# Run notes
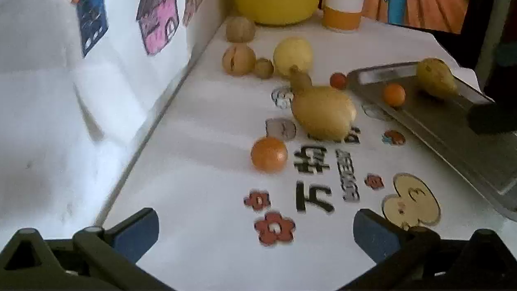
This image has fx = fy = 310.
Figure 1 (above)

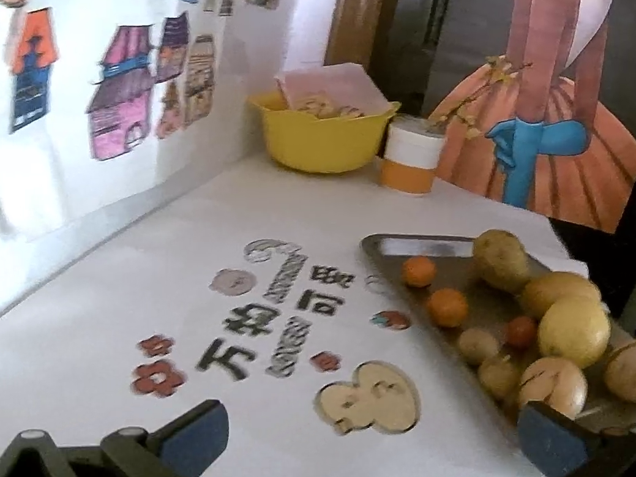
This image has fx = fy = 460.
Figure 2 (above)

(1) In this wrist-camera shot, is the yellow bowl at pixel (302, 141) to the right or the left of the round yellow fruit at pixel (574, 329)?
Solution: left
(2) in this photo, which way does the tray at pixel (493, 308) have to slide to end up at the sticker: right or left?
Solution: left
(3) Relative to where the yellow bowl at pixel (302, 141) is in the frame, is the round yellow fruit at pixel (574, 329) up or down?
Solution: down
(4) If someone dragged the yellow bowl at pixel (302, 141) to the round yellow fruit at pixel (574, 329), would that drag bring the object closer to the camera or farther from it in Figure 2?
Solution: closer
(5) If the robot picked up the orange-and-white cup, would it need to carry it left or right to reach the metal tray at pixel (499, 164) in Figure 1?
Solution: right
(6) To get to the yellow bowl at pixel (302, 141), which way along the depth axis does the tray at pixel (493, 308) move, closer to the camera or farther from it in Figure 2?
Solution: farther
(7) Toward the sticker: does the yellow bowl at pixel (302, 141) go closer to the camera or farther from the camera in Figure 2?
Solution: closer
